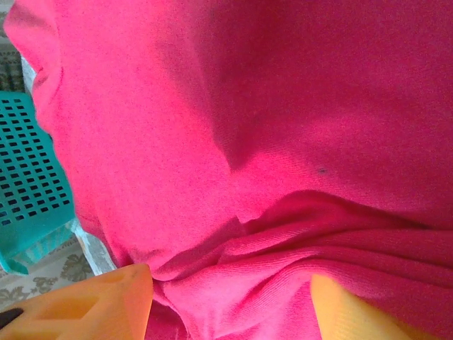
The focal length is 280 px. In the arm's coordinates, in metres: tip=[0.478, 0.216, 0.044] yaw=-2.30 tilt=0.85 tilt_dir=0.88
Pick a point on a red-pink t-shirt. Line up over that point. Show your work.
Red-pink t-shirt: at (250, 146)
Where the gripper would land: (264, 251)
Error right in the picture ~ -0.014 m
Error up in the picture ~ 0.036 m
Picture right, in the arm's axes = (cos(yaw), sin(yaw)) = (cos(-2.30), sin(-2.30)) = (-0.666, -0.746)
Picture up, in the arm's axes = (-sin(yaw), cos(yaw)) = (0.746, -0.666)
Move = error right * picture right + error up * picture up = -0.014 * (-0.666, -0.746) + 0.036 * (0.746, -0.666) = (0.036, -0.014) m
New position = tip + move = (0.478, 0.216) + (0.036, -0.014) = (0.514, 0.202) m
Distance to move = sqrt(0.036**2 + (-0.014)**2) = 0.039 m
Already lined up (within 0.02 m)? 0.039 >= 0.02, so no
